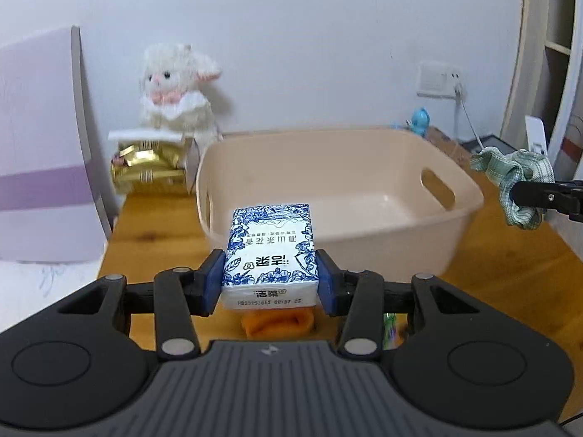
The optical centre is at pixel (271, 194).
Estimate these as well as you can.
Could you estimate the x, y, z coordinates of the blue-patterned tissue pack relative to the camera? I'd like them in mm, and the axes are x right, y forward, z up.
(0, 138, -32)
